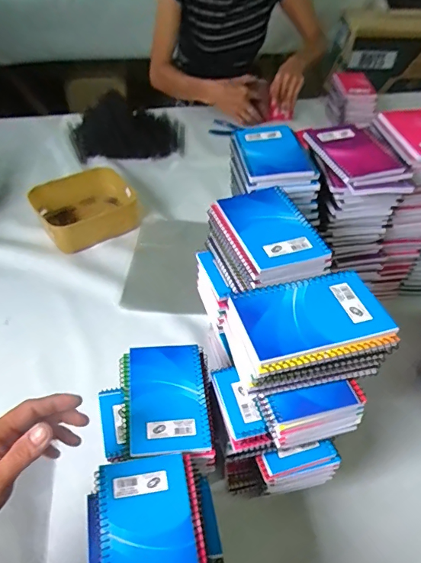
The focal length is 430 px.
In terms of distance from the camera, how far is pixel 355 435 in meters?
0.61

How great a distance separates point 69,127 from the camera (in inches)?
48.53

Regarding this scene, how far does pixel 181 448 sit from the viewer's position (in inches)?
16.47

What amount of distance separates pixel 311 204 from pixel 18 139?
92.8cm

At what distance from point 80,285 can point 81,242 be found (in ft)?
0.36

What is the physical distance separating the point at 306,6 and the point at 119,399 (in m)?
1.31

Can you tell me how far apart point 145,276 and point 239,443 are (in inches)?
17.50

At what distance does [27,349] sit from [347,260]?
537mm

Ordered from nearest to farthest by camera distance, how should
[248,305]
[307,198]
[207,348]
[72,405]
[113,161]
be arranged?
[72,405] → [248,305] → [307,198] → [207,348] → [113,161]

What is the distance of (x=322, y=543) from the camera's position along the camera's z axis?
1.616ft

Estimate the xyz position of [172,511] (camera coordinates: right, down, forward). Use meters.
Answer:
(-0.034, 0.208, 0.368)

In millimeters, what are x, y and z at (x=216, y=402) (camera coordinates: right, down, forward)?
(7, 133, 460)

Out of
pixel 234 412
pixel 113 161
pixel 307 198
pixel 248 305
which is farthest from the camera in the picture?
pixel 113 161

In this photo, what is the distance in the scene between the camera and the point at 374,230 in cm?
65.1

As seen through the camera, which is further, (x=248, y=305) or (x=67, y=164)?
(x=67, y=164)

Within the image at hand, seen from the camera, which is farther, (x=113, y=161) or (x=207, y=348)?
(x=113, y=161)

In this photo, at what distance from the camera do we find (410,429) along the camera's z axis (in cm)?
57.6

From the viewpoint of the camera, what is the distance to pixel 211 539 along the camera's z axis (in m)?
0.40

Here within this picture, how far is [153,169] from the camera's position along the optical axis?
3.597ft

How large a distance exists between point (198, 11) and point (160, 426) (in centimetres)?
121.4

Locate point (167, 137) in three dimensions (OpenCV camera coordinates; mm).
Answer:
(-112, -359, 1173)

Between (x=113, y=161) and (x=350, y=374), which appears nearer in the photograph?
(x=350, y=374)

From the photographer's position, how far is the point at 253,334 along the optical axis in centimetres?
37.7
